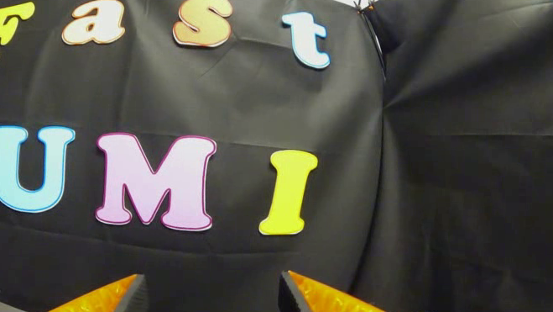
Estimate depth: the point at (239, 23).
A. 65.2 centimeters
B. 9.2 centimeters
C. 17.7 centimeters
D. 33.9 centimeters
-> A
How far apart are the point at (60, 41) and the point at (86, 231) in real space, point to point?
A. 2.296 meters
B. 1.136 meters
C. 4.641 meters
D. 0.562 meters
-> D
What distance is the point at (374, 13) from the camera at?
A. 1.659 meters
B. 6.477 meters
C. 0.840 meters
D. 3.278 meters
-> C
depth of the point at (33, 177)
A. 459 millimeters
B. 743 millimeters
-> A
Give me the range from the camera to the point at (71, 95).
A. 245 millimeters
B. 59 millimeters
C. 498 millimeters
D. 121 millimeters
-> C
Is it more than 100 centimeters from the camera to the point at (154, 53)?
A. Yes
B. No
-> B
